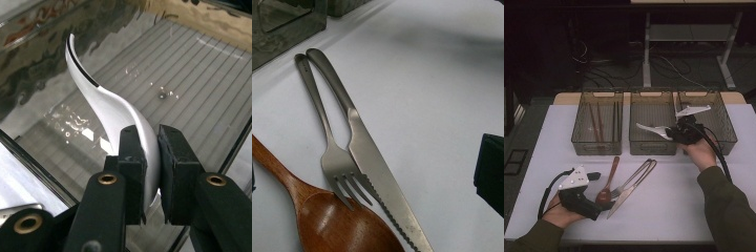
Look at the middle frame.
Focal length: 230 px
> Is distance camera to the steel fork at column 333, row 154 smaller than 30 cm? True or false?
true
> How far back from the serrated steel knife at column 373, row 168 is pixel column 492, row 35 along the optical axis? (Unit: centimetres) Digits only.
21.3
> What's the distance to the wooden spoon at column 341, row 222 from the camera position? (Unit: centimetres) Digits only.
12.3
